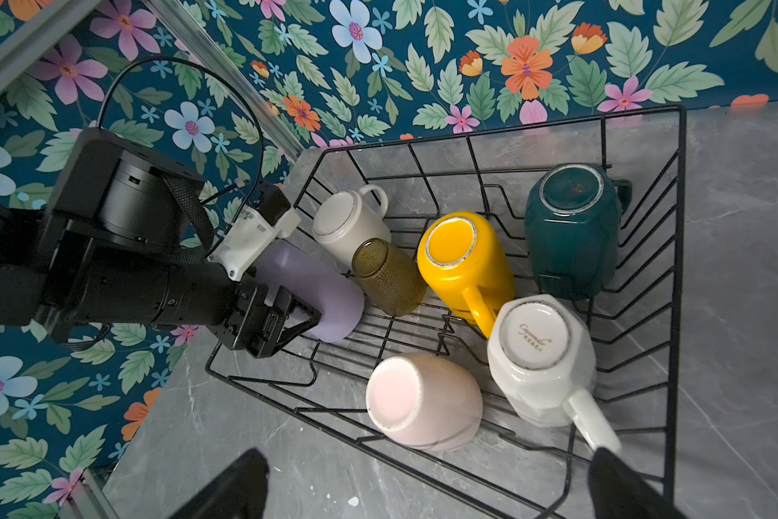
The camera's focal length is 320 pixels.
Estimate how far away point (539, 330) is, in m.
0.219
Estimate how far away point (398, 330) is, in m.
0.432
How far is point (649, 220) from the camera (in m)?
0.358
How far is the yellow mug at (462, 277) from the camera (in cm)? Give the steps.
Physical span ~ 7.1 cm
Opposite edges: (440, 299), (500, 244)
Apparent span = sqrt((500 - 440)**2 + (299 - 244)**2) = 81 px
Distance from the camera = focal length * physical span / apparent span = 320 * 7.1 / 81 = 28.0 cm
